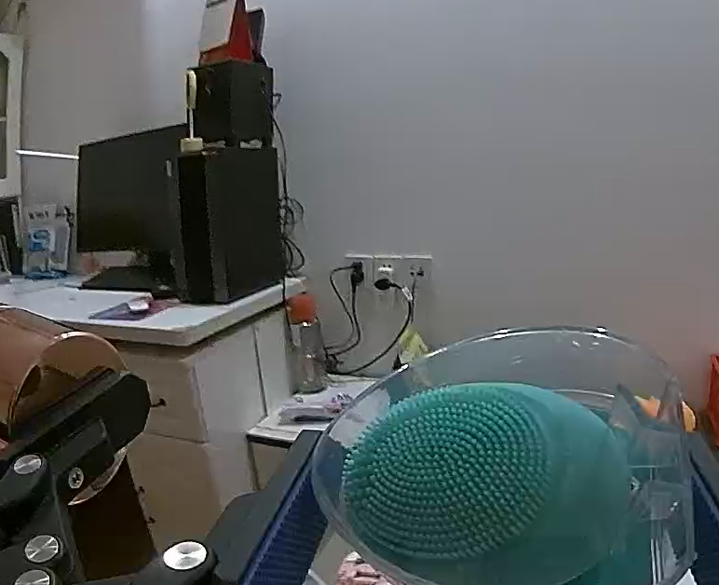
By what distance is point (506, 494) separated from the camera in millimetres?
85

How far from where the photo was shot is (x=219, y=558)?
0.080m

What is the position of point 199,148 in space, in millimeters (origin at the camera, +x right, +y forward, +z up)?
(-397, 1326, 339)

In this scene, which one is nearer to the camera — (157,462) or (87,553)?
(157,462)

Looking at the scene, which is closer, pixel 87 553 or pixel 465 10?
pixel 465 10

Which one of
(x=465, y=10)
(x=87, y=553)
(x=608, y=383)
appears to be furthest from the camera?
(x=87, y=553)

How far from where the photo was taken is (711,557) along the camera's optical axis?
7.3cm

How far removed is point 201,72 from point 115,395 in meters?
1.365

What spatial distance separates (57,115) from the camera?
79.35 inches

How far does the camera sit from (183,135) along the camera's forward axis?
1537mm

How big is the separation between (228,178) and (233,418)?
0.564 metres

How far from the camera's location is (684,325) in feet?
4.121

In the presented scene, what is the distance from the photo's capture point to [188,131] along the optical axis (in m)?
1.373

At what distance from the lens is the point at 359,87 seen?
147.1cm

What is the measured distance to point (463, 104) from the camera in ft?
4.502

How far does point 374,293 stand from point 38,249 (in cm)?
147.9

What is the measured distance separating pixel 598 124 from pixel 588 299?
437mm

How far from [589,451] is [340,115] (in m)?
1.511

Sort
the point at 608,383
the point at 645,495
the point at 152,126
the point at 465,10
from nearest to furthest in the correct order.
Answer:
the point at 645,495 → the point at 608,383 → the point at 465,10 → the point at 152,126

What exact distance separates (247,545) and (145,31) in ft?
6.729

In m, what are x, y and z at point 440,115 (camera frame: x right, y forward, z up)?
(0.192, 1.401, 0.447)

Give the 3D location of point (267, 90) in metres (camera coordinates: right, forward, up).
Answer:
(-0.263, 1.461, 0.529)

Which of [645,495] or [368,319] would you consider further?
[368,319]
